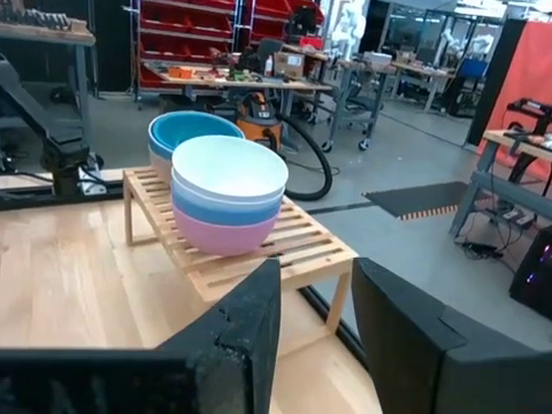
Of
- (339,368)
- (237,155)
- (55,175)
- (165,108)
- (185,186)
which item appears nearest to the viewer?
(185,186)

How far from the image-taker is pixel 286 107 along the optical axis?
385.0 cm

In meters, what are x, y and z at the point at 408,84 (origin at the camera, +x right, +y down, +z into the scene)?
(2.407, -2.221, 6.697)

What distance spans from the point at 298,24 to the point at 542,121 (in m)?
3.06

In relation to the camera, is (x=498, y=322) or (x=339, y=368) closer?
(x=339, y=368)

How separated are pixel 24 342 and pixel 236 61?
3.43 m

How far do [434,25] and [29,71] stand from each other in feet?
18.10

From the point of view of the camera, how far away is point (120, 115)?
4.12 m

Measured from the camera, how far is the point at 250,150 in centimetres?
52.6

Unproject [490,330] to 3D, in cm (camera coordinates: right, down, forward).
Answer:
(3.7, 2.1, 6.2)

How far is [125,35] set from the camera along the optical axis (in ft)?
14.00

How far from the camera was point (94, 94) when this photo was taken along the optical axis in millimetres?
4460

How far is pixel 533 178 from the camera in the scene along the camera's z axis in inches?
125.01

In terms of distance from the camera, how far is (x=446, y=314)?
0.07 meters

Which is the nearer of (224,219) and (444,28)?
(224,219)

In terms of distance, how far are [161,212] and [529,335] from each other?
217.5 centimetres

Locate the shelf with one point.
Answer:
[253,259]

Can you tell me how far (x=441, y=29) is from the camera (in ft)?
18.74
